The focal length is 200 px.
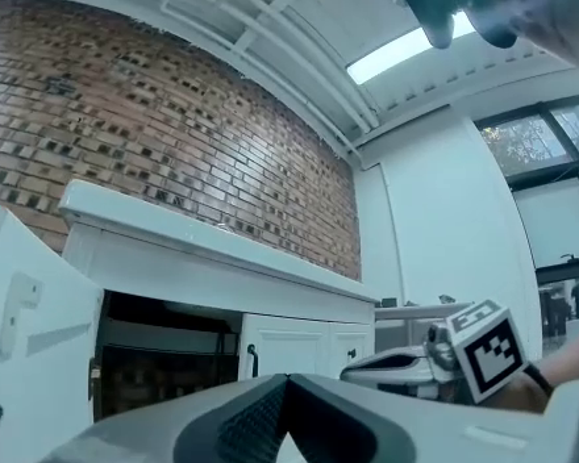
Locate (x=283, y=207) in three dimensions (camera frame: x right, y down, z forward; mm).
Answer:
(-37, -155, 1272)

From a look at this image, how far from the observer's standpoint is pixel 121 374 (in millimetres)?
427

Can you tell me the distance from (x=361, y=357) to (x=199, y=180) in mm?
1051

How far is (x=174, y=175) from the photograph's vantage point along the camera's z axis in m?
0.84

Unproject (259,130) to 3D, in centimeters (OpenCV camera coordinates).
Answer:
(-19.9, -71.1, 135.6)

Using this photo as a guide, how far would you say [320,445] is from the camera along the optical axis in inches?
2.20

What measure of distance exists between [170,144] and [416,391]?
3.845ft

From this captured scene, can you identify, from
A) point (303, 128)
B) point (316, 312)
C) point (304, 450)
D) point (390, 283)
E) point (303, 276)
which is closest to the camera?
point (304, 450)

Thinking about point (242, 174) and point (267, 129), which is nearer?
point (242, 174)

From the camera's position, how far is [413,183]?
1717 millimetres

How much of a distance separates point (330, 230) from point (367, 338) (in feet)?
3.23

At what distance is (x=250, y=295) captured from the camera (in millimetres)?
406

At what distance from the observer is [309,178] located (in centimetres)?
158.9

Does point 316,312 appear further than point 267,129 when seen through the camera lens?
No

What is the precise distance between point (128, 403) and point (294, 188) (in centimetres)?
145.5

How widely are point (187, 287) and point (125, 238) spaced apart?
136 millimetres

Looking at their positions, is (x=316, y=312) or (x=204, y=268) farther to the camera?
(x=316, y=312)

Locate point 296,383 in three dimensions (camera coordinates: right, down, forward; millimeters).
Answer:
(4, 74, 80)

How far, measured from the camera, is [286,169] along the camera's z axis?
1418 millimetres

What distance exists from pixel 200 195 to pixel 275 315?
71.2 cm

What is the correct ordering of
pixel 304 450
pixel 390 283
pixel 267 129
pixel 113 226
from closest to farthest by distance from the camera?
pixel 304 450, pixel 113 226, pixel 267 129, pixel 390 283

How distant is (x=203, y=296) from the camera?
33.4cm

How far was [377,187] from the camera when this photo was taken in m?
1.99
